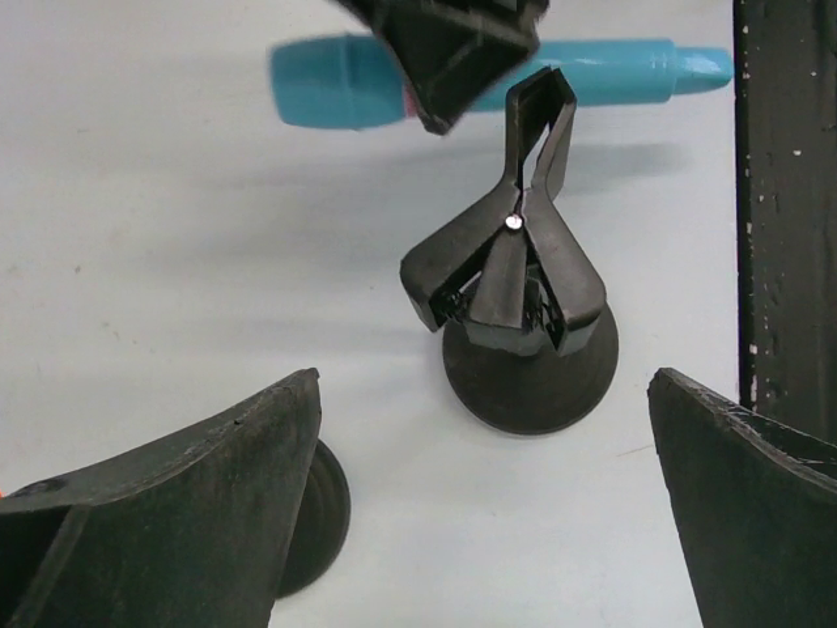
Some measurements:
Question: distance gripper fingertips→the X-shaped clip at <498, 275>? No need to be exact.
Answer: about 3 centimetres

